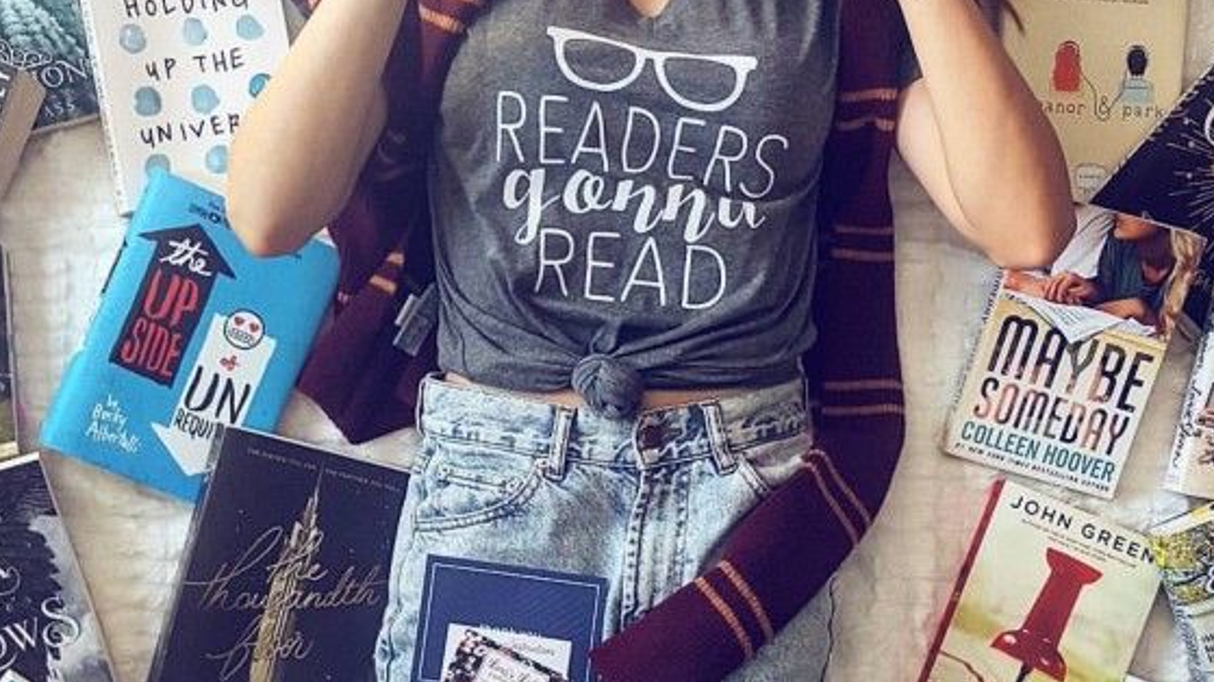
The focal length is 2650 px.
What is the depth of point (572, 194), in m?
1.842
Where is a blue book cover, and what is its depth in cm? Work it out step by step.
Location: (185, 339)
Endpoints: (107, 470), (242, 248)
Size in the image = √((242 − 107)² + (470 − 248)²) = 260 px
Physical size ≈ 19.2 cm
Distance from the camera = focal length × physical size ÷ size in the image = 2650 × 19.2 ÷ 260 = 195.7 cm
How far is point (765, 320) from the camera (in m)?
1.867
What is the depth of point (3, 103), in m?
1.948
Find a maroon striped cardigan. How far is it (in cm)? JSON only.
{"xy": [839, 285], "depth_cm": 194.7}
